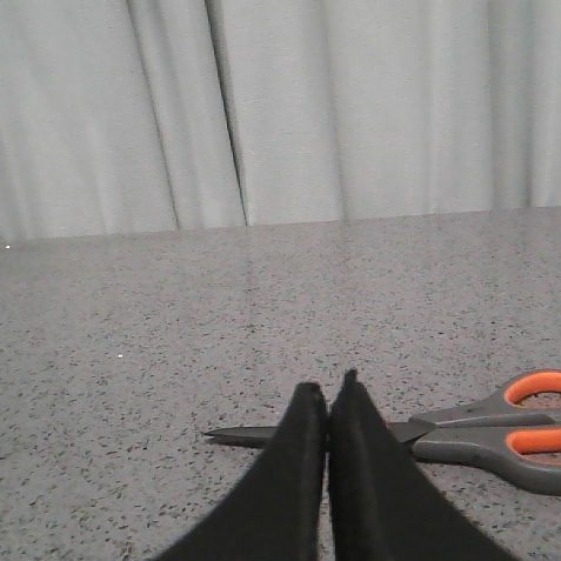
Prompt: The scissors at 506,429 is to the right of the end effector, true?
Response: yes

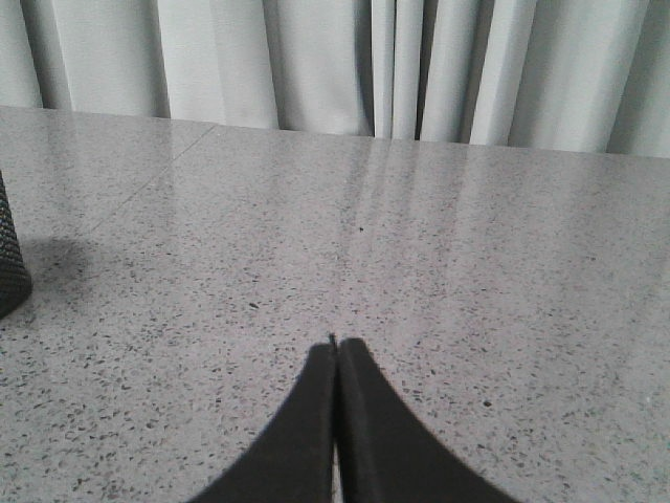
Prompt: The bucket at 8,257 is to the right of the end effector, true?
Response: no

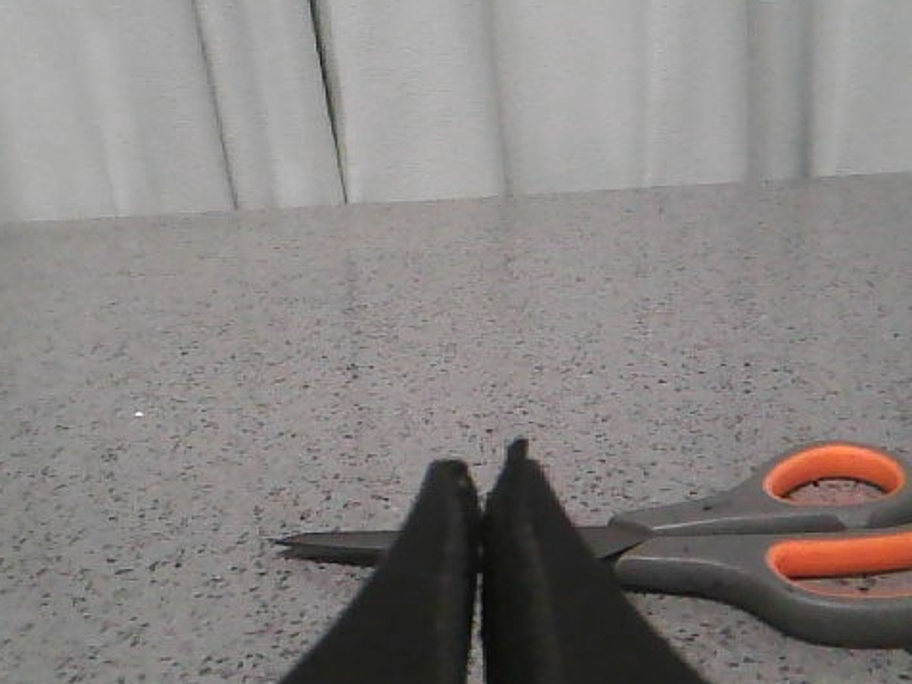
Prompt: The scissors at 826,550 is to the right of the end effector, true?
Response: yes

